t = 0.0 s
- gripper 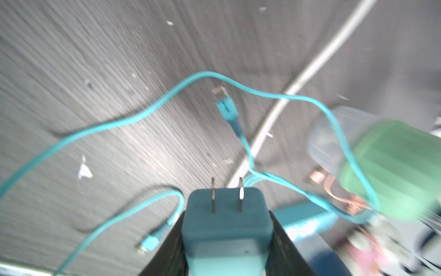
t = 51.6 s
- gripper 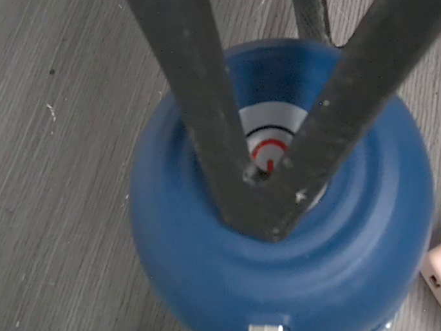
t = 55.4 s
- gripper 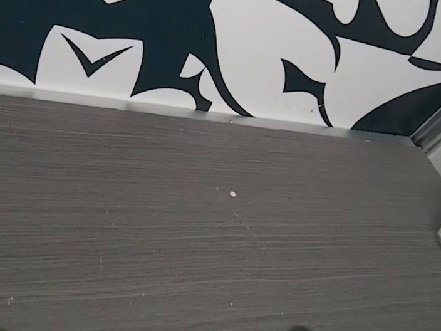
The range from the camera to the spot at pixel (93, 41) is 0.457 meters.
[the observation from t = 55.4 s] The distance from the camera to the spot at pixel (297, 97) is 0.649 meters.
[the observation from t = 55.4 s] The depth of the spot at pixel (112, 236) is 0.396 meters.
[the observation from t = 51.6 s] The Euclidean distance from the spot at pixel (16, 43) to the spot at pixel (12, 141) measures 0.064 meters.
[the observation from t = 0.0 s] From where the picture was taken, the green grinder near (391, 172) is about 0.133 meters away.
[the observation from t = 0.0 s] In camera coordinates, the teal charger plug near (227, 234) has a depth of 0.064 meters.
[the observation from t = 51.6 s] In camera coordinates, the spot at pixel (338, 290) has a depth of 0.090 meters.
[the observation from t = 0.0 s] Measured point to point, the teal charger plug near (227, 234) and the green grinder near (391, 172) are 0.159 meters apart.
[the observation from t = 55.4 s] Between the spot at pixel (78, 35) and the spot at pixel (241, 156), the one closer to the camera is the spot at pixel (78, 35).
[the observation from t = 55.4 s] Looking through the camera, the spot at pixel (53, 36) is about 0.434 meters away.
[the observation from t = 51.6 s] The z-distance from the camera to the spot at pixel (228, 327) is 0.094 meters.
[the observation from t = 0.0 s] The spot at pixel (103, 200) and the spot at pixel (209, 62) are 0.144 meters apart.
